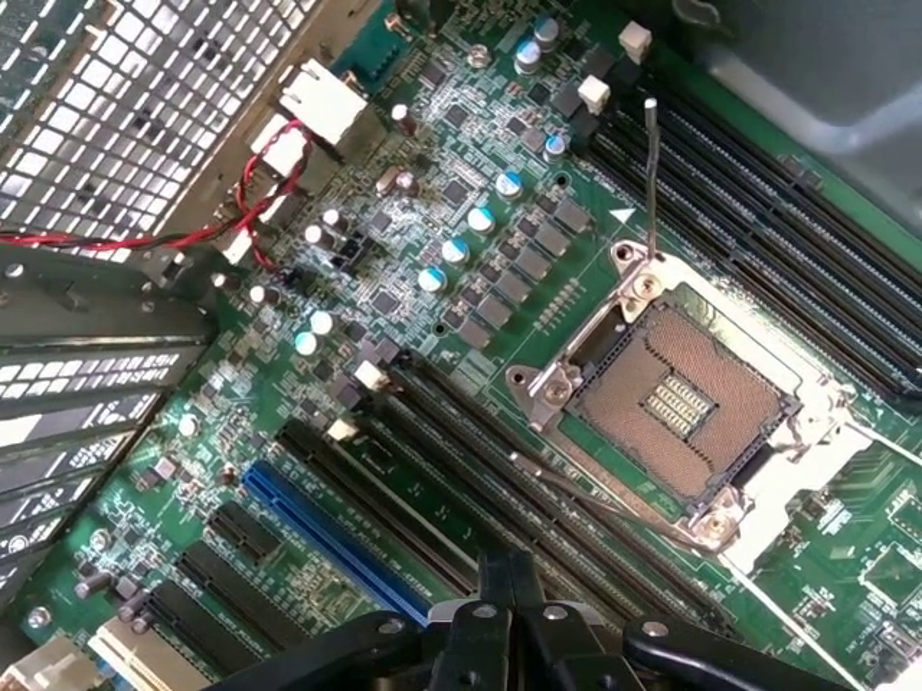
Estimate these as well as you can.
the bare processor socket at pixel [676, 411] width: 5.9 centimeters
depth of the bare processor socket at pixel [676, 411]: 19.5 centimeters
